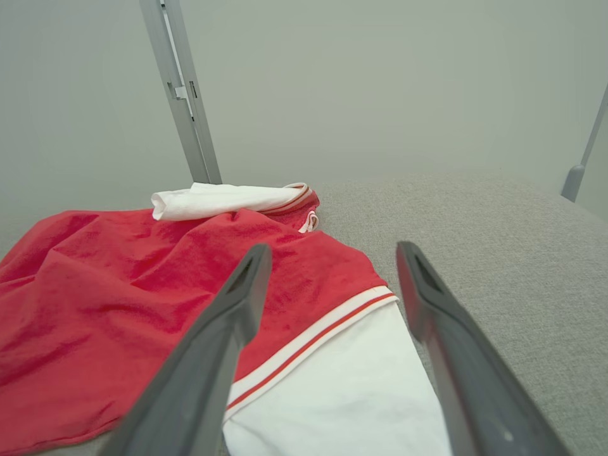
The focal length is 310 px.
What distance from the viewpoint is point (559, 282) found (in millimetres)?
260

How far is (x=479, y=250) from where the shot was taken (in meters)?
0.30

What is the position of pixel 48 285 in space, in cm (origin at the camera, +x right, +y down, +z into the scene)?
(-20.1, 4.5, 24.9)

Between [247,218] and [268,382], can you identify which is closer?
[268,382]

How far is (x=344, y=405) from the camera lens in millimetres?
188

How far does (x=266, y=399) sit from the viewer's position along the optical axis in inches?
7.51

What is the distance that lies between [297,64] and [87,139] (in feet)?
1.76

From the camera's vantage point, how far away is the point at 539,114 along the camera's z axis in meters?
0.72

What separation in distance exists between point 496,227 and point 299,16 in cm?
57.2

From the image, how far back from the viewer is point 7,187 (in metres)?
0.84

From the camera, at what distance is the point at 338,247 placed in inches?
10.80

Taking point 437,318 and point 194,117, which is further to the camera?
point 194,117

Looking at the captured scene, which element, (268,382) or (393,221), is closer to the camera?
(268,382)

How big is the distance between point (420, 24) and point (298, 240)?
0.62 metres

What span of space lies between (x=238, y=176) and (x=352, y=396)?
27.52 inches

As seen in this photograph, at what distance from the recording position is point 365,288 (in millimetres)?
250

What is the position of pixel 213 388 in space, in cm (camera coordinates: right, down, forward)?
(-1.8, 3.2, 6.3)

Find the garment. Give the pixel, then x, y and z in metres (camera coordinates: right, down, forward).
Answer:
[107,297], at (-0.155, 0.055, 0.251)
